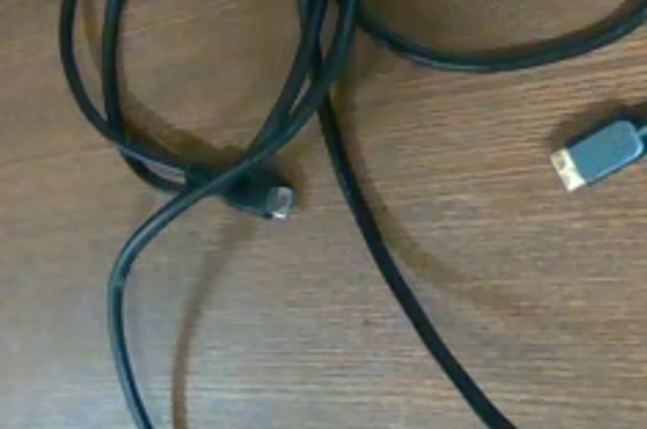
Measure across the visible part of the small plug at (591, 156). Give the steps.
Actual span ≈ 2.6 cm
Endpoints: (561, 172), (639, 133)
Span in pixels = √((639 − 561)² + (172 − 133)²) = 87 px
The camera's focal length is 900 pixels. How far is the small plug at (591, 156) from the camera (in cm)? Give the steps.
Depth = focal length × actual span ÷ span in pixels = 900 × 2.6 ÷ 87 = 26.9 cm
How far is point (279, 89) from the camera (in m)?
0.329
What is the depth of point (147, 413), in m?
0.370
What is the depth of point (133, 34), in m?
0.361
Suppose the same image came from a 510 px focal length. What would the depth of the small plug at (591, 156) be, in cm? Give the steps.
Depth = focal length × actual span ÷ span in pixels = 510 × 2.6 ÷ 87 = 15.2 cm
